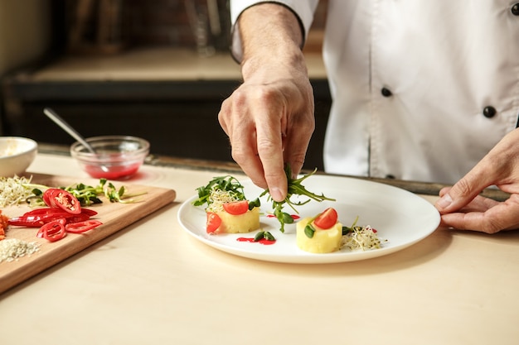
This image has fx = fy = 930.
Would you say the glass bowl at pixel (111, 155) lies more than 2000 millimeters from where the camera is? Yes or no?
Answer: No.
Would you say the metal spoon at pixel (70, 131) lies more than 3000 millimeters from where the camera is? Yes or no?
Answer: No.
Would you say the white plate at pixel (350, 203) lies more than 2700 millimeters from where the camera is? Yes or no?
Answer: No.
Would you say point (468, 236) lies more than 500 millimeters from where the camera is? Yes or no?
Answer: Yes.
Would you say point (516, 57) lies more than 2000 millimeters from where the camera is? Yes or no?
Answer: No.
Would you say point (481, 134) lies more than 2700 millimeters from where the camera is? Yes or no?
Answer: No.
